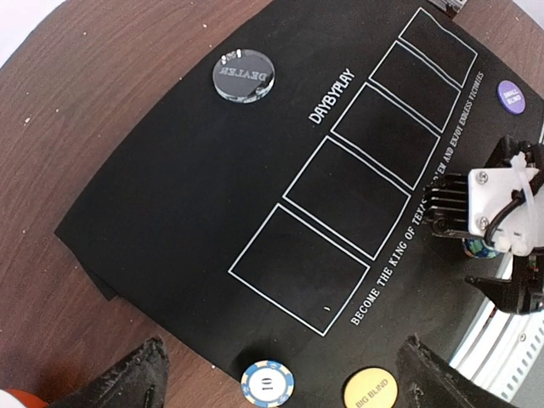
**Question:** In the gripper frame, what is the left/right and up/down move toward the purple disc?
**Answer:** Lining up the fingers on the purple disc means moving them 29.4 cm to the right and 11.3 cm up.

**Question:** How far is the purple disc beyond where the jaws currently end, along the gripper axis?
**Answer:** Only counting the approach direction, the purple disc is forward of the fingertip plane by 24.6 cm.

